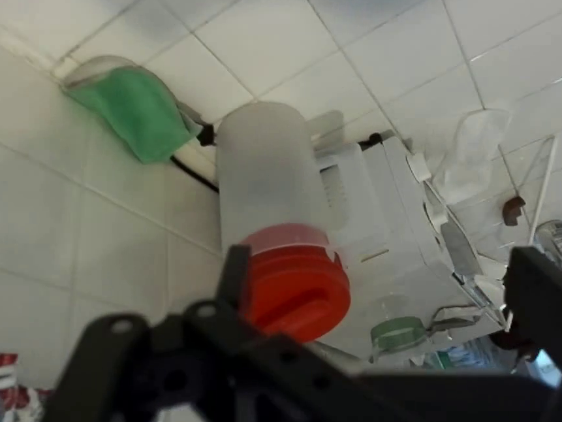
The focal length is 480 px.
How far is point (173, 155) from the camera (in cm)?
58.5
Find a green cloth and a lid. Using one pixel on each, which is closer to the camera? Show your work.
Green cloth: pixel (125, 95), depth: about 48.2 cm
Lid: pixel (299, 294), depth: about 43.5 cm
Comparison: 43.5 < 48.2
Answer: lid
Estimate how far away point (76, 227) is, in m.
0.424
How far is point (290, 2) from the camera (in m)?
0.449
